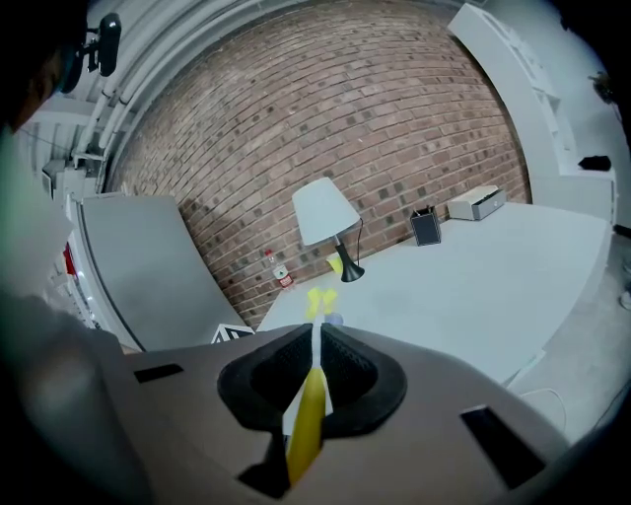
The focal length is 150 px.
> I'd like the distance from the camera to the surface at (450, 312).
about 222 mm
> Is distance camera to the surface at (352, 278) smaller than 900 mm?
yes
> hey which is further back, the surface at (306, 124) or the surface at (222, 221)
the surface at (222, 221)
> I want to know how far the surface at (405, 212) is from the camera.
about 596 mm
